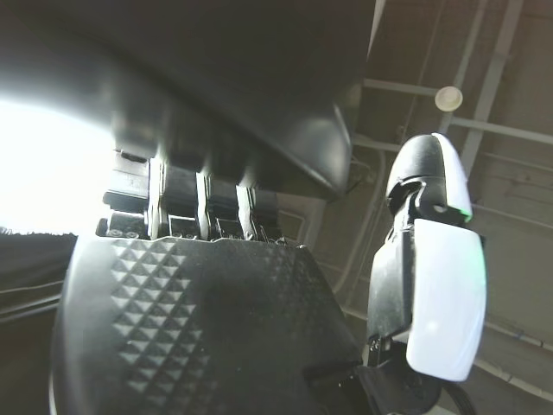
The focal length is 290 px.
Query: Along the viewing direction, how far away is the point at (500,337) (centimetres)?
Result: Around 233.8 cm
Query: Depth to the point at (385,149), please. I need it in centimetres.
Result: Around 223.3 cm
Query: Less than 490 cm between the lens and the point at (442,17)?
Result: Yes
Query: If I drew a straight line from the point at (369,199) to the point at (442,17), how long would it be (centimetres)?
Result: Around 170.4 cm
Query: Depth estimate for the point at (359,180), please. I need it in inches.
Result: Around 90.7 in
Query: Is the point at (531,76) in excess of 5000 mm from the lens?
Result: No
